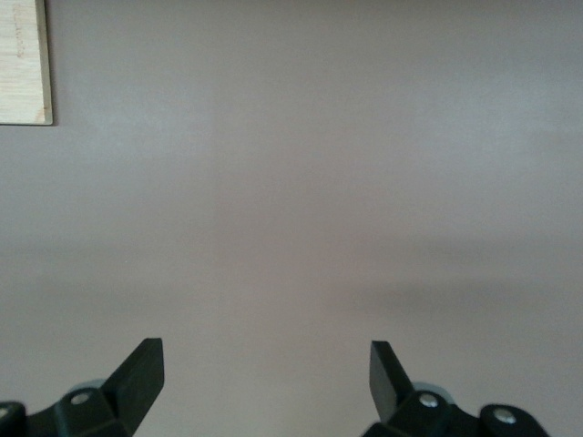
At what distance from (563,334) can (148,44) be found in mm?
773

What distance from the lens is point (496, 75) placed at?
1.644ft

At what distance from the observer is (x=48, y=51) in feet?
1.640

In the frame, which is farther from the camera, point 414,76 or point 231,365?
point 231,365

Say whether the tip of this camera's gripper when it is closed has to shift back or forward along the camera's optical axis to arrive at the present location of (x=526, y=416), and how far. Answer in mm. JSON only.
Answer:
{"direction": "back", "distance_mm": 69}

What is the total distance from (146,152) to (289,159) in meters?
0.212

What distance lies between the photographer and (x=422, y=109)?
0.509 metres

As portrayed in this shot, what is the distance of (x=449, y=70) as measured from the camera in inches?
19.71

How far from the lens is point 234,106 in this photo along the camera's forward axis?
510mm

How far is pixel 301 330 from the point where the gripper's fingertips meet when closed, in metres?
0.413

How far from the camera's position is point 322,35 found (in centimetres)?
49.5

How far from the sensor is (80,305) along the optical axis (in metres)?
0.555

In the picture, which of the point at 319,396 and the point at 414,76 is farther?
the point at 319,396

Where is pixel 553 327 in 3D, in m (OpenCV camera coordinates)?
(0.414, 0.171, 0.556)

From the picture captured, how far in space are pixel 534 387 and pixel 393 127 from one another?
0.483 m

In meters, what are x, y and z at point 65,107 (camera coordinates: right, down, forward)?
(-0.334, -0.164, 0.511)

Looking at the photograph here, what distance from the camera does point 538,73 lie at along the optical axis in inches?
19.70

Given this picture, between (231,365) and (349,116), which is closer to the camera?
(349,116)

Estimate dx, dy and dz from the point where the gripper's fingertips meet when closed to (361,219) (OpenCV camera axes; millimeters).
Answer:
(112, -60, 369)

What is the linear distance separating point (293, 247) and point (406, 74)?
0.300 meters

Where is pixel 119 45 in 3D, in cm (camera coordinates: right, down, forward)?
(-24.8, -24.8, 49.8)

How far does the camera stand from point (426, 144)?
1.693ft

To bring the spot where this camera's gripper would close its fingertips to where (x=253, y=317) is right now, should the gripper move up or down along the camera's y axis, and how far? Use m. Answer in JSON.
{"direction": "down", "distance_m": 0.094}

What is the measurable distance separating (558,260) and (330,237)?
357mm

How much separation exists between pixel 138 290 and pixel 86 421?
19.50 inches
